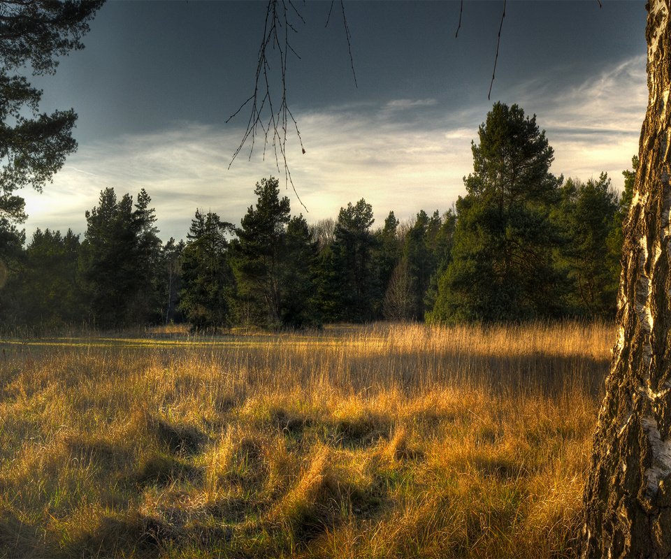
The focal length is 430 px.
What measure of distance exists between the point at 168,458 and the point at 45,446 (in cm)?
114

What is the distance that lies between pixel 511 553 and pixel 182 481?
2359 mm

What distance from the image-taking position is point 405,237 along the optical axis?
4612 centimetres

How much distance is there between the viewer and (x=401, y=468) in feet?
11.3

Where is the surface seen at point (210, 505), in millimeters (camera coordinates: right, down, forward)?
(-797, 1444, 2770)

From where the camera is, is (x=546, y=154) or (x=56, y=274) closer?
(x=546, y=154)

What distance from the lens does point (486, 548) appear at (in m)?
2.29

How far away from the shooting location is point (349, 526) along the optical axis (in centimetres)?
242

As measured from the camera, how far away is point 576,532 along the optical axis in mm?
2162

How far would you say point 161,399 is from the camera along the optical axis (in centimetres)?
571

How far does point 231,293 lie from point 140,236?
28.2 ft

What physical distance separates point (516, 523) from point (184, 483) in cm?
232

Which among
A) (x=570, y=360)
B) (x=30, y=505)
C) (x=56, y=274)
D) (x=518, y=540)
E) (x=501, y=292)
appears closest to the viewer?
(x=518, y=540)

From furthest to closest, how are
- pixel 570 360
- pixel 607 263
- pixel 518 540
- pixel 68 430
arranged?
pixel 607 263, pixel 570 360, pixel 68 430, pixel 518 540

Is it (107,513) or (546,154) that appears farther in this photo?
(546,154)

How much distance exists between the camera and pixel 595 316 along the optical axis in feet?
67.3

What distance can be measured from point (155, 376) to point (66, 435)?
261 cm

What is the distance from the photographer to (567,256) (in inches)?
894

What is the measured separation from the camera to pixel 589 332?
13.1m

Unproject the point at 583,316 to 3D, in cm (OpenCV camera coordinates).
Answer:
(1081, 160, 1892)

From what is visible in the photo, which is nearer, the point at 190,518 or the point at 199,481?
the point at 190,518

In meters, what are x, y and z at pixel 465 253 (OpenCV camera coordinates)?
(4.90, -0.96, 16.31)

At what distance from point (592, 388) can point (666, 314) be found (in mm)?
5643
